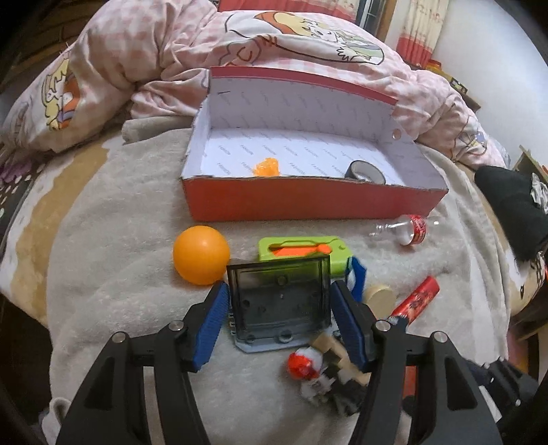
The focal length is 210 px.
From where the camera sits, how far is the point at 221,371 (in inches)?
4.29

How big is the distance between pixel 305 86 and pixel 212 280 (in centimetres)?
25.1

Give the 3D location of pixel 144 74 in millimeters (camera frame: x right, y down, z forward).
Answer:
(-228, -264, 227)

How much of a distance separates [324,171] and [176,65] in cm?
28.3

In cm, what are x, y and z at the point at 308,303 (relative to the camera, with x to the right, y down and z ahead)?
(1.9, 4.5, 12.3)

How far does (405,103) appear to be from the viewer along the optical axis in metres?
0.255

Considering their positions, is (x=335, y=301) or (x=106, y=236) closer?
(x=335, y=301)

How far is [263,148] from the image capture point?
24.2 centimetres

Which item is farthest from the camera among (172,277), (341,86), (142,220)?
(341,86)

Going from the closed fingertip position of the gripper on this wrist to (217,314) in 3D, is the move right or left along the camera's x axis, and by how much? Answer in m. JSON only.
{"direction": "left", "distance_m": 0.030}

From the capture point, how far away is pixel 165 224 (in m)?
0.163

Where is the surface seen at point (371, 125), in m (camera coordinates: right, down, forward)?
(0.144, -0.161, 0.274)

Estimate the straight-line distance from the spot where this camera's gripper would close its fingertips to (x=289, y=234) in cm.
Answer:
5.6

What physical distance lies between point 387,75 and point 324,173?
244 millimetres

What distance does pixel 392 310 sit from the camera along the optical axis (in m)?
0.135

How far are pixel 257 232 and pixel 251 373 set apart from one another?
109 millimetres

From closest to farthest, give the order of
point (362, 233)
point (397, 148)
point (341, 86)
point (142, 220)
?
1. point (142, 220)
2. point (362, 233)
3. point (341, 86)
4. point (397, 148)

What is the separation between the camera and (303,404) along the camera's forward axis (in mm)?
101

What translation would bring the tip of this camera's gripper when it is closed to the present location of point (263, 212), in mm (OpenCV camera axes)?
(-12, -49, 43)

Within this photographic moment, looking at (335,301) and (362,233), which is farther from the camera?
(362,233)

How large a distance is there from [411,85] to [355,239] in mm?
320

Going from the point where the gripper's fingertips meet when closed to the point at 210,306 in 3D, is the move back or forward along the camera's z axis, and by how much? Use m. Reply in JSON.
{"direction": "back", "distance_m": 0.041}

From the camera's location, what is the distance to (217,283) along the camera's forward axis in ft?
0.360

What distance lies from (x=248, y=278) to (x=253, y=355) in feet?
0.177

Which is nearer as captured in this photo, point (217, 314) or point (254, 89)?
point (217, 314)

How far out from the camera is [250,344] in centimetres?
11.9

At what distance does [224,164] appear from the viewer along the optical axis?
0.216 m
